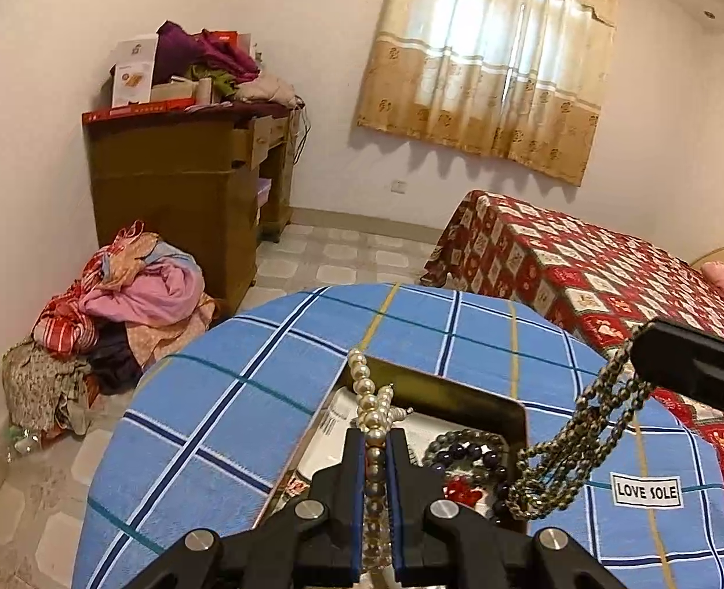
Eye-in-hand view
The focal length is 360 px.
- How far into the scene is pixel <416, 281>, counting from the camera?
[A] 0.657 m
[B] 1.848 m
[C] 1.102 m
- B
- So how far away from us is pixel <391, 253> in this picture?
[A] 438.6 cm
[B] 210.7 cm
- B
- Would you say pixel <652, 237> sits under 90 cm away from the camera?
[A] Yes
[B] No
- B
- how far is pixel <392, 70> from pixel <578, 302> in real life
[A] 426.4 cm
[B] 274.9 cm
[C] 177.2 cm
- C
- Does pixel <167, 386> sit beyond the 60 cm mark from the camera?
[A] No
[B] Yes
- A
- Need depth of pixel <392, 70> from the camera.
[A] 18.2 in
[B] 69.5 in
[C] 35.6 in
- B
